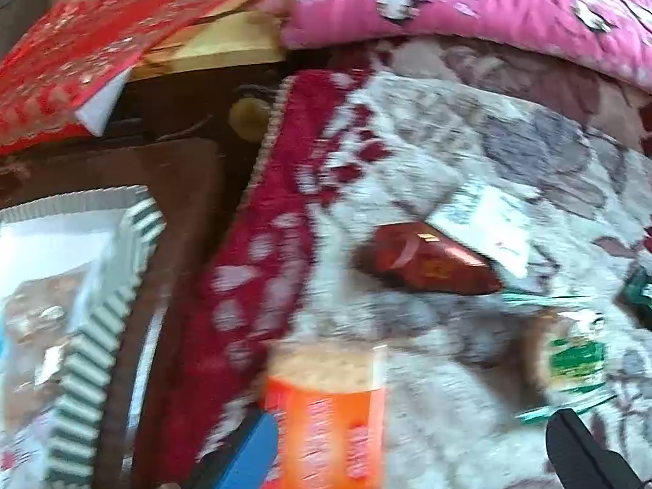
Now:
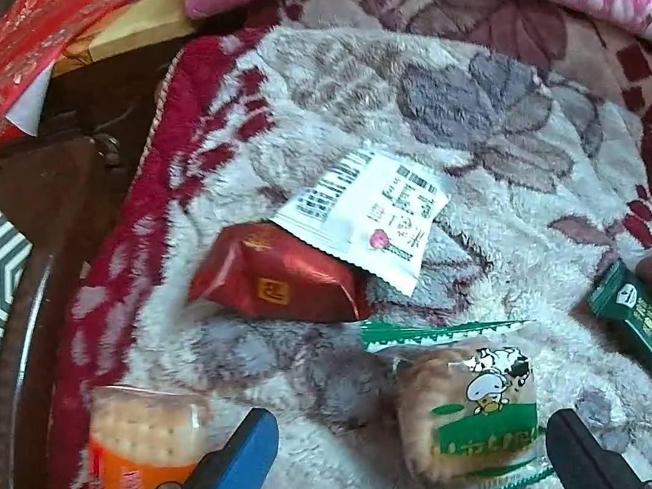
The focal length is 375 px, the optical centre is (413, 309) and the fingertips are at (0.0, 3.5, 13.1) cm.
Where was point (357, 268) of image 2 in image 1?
[489, 260]
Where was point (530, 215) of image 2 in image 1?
[581, 235]
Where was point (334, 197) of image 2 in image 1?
[470, 212]
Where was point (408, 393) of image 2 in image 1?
[531, 335]
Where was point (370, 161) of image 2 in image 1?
[483, 189]
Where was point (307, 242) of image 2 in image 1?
[456, 240]
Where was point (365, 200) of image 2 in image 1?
[489, 216]
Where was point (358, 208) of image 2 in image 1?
[486, 221]
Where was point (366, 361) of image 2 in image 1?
[500, 319]
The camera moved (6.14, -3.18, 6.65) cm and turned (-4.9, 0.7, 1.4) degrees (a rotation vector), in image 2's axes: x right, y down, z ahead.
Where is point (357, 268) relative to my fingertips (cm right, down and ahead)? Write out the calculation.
Same point in image 1: (489, 260)
Lens distortion: small
Corrected for the turn = (489, 260) rotated by (4.9, -0.7, -1.4) degrees = (484, 225)
Shift in x = 484 - 357 = 127 px
Pixels from centre = 484 - 413 = 71 px
Depth = (focal length * move right - pixels from centre * move ahead) / shift = (375 * 6.14 - 71 * 6.65) / 127 = (2302.5 - 472.15) / 127 = 1830.35 / 127 = 14.4 cm
Right of the camera = (x - centre x) * depth / focal length = (357 - 413) * 14.4 / 375 = -2.2 cm
Down from the camera = (y - centre y) * depth / focal length = (268 - 309) * 14.4 / 375 = -1.6 cm
From the fingertips = (right, down, depth) - fingertips = (-2.2, -1.6, 14.4) - (0.0, 3.5, 13.1) = (-2.2, -5.1, 1.3) cm
Is that point where the fingertips would close? no
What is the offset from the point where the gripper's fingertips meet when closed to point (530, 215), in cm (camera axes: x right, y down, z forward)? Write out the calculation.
Same point in image 1: (581, 235)
Lens distortion: too large to triangulate
Depth by eye: about 20.1 cm
Right of the camera: about 6.7 cm
Down from the camera: about -5.3 cm
From the fingertips = (right, down, depth) - fingertips = (6.7, -5.3, 20.1) - (0.0, 3.5, 13.1) = (6.7, -8.8, 7.0) cm
Is that point where the fingertips would close? no
